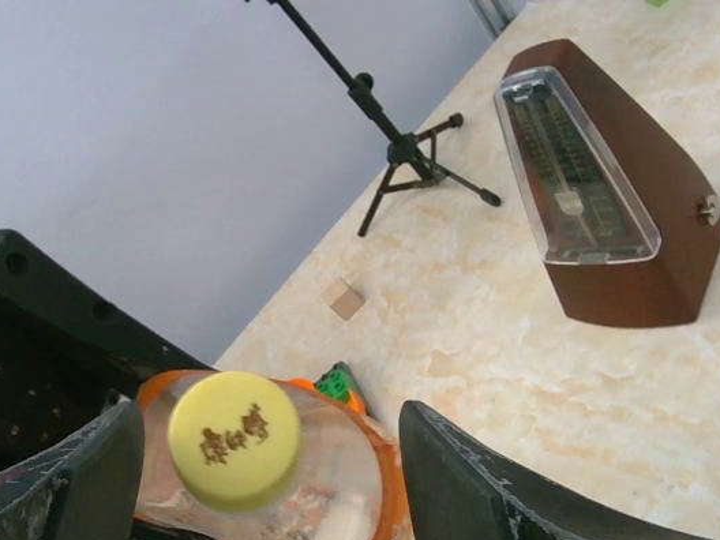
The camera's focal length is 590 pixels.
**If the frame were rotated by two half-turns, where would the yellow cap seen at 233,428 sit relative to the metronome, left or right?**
left

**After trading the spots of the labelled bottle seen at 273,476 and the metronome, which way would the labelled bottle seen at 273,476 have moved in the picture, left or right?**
right

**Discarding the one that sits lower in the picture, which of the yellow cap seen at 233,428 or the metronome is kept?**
the metronome

